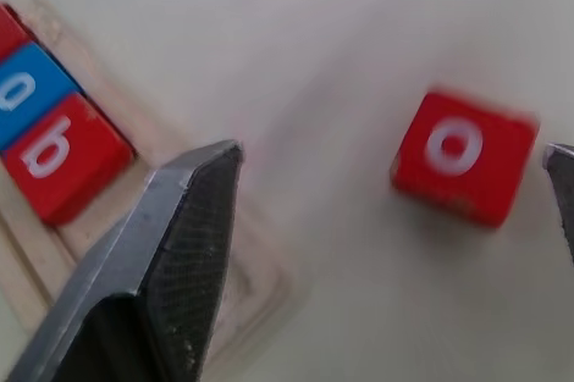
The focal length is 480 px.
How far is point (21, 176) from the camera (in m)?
0.147
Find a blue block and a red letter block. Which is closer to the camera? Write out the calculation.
Blue block: at (28, 84), depth ≈ 16.6 cm
Red letter block: at (462, 155), depth ≈ 12.2 cm
Comparison: 12.2 < 16.6
Answer: red letter block
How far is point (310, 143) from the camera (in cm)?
14.7
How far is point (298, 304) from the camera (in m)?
0.124
